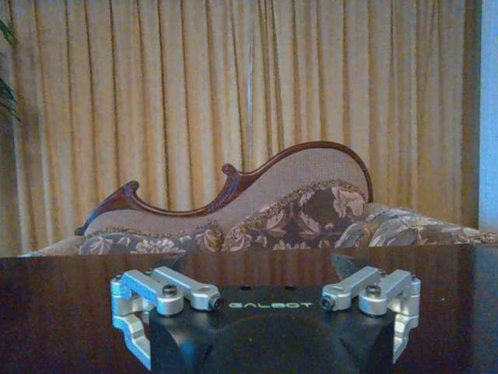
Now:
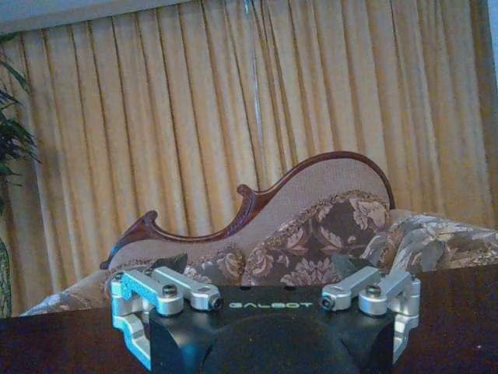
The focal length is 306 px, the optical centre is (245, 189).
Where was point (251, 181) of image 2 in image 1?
[237, 162]
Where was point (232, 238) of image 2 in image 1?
[212, 216]
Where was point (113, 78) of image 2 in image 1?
[104, 42]
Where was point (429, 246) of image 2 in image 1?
[403, 233]
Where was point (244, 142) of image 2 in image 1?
[233, 123]
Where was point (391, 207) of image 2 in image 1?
[369, 200]
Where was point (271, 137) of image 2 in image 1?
[260, 121]
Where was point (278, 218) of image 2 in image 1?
[260, 200]
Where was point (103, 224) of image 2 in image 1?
[81, 192]
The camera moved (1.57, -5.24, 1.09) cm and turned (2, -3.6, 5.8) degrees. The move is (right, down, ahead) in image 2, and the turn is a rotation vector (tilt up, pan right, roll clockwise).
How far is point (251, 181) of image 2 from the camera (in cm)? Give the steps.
Same point in image 1: (237, 162)
Lens distortion: small
Corrected for the turn = (237, 162) rotated by (-2, 3.6, -5.8) degrees = (254, 173)
Shift in y = 173 - 181 = -8 px, too small to triangulate
Depth: about 222.1 cm
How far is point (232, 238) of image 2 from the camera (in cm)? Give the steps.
Same point in image 1: (212, 216)
Lens distortion: small
Corrected for the turn = (212, 216) rotated by (-2, 3.6, -5.8) degrees = (235, 229)
Shift in y = 229 - 238 = -9 px, too small to triangulate
Depth: about 172.2 cm
